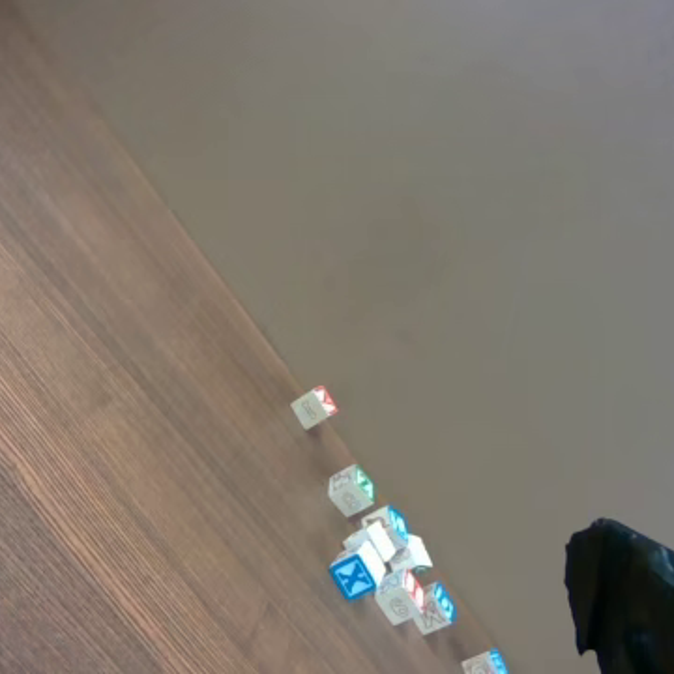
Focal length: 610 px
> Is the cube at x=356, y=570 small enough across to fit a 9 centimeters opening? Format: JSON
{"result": true}
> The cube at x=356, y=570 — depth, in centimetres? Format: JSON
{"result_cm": 46.6}
